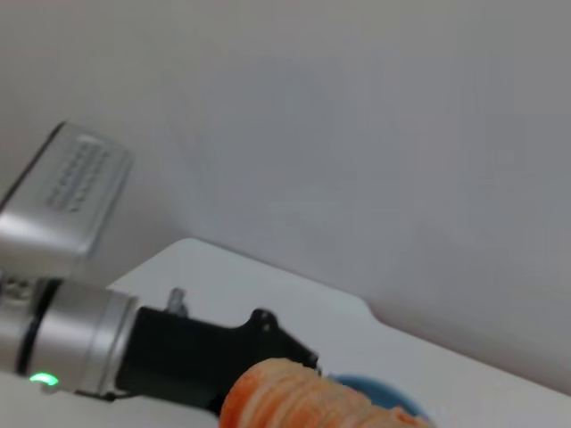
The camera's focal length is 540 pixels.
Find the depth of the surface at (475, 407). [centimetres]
46 cm
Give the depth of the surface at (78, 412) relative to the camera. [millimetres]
591 mm
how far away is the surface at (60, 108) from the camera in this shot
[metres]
0.89 m
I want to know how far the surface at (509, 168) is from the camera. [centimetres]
40 cm
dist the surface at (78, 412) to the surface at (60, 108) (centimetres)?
51 cm
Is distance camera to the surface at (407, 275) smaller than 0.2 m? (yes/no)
no
